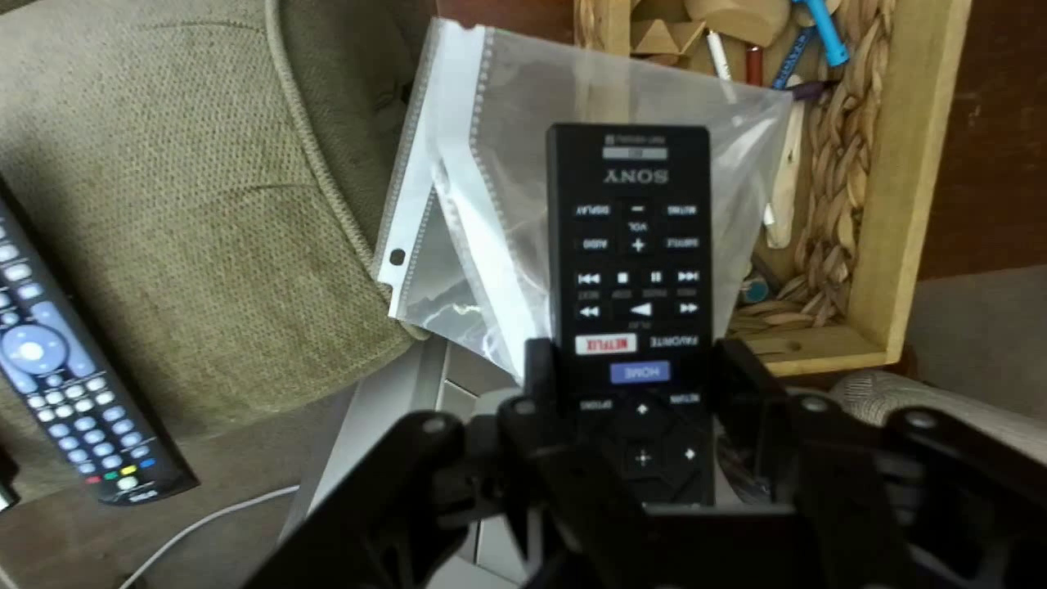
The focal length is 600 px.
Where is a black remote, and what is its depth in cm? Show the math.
Pixel: (631, 254)
Edges: (552, 315), (710, 313)
Size in the image = sqrt((710 - 552)^2 + (315 - 313)^2) = 158 px
Actual size ≈ 4.2 cm
Distance = focal length * actual size / size in the image = 600 * 4.2 / 158 = 15.9 cm
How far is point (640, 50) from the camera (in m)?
0.393
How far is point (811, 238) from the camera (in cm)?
44.4
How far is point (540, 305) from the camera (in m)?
0.177
